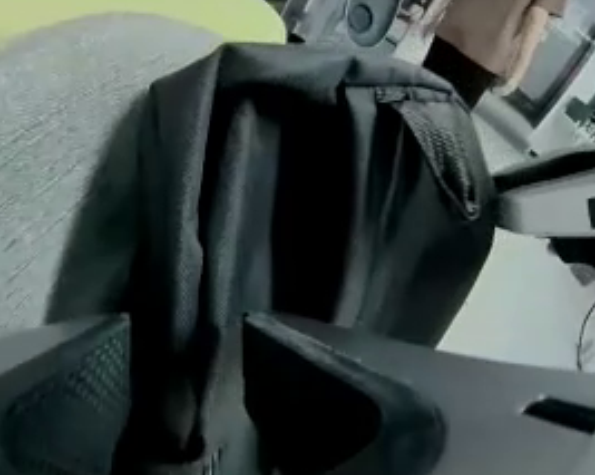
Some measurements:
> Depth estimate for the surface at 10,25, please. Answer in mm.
Maybe 169mm.
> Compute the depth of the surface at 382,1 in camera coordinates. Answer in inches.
Somewhere near 63.4in.
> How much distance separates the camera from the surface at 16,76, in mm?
Maybe 70mm.
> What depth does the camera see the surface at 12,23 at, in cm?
It's 17.1cm away.
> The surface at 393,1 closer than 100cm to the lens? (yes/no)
no
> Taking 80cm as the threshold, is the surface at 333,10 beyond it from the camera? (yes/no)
yes
